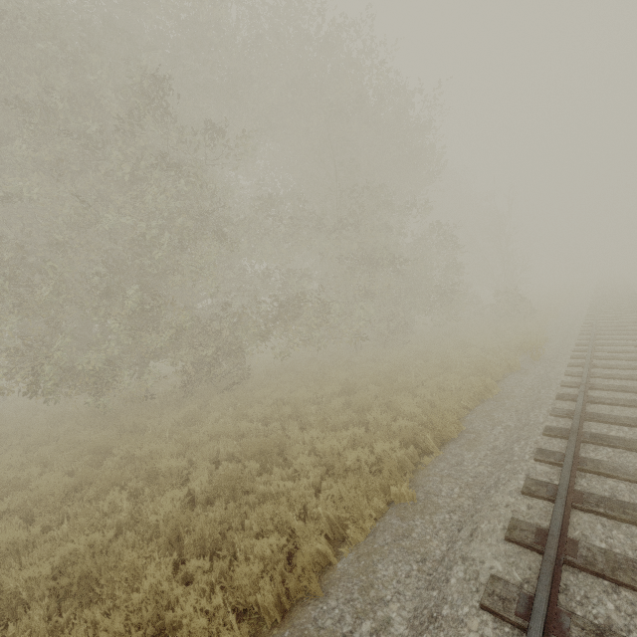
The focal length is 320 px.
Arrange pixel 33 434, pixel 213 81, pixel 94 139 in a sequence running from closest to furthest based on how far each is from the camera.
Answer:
pixel 94 139, pixel 33 434, pixel 213 81

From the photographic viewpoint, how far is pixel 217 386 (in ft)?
45.3

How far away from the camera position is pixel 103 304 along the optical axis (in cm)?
1212

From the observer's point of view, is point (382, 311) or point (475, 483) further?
point (382, 311)

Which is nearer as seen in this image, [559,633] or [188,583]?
[559,633]

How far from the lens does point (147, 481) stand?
7.02 metres

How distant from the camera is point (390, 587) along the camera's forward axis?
3551 millimetres

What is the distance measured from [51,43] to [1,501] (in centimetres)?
1155

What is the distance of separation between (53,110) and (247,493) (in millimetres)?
11316

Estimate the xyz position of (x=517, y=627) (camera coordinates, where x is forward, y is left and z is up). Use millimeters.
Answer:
(2854, -1779, -2769)

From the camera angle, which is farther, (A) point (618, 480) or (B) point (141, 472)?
(B) point (141, 472)

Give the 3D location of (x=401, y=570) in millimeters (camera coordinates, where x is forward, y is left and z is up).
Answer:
(3742, -976, -2965)

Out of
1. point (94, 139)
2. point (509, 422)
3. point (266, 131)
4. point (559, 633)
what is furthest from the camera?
point (266, 131)

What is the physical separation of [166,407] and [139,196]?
7.31 metres

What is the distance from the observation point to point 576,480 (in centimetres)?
466

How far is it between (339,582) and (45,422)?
12888 millimetres

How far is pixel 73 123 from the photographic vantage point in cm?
888

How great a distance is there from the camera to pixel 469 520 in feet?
14.1

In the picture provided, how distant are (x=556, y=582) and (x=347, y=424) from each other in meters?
6.11

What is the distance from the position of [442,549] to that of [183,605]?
3.16 meters

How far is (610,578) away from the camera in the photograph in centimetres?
315

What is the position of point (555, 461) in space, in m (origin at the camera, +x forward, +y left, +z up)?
(5.07, -3.78, -2.27)
